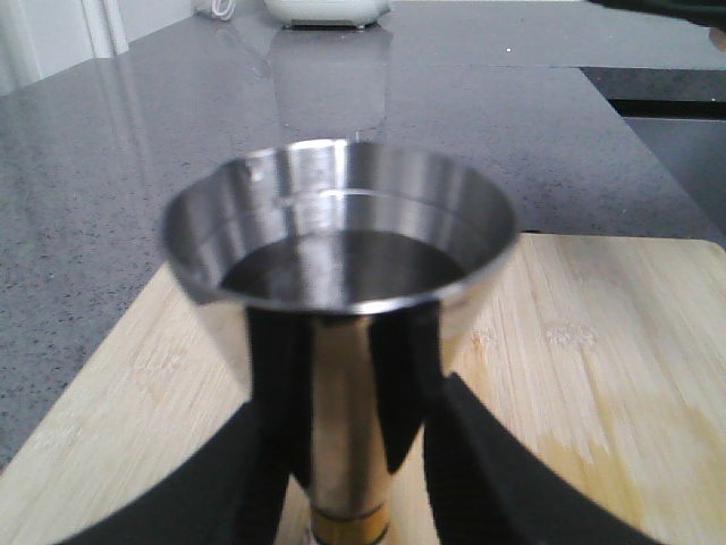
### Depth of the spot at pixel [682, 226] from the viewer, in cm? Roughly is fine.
34cm

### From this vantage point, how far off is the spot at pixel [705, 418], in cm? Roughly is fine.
19cm

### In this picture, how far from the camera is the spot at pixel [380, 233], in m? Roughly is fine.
0.09m

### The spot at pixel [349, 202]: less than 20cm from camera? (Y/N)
Y

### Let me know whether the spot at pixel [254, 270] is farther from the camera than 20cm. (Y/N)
N

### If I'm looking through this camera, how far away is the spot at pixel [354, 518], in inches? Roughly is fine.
4in

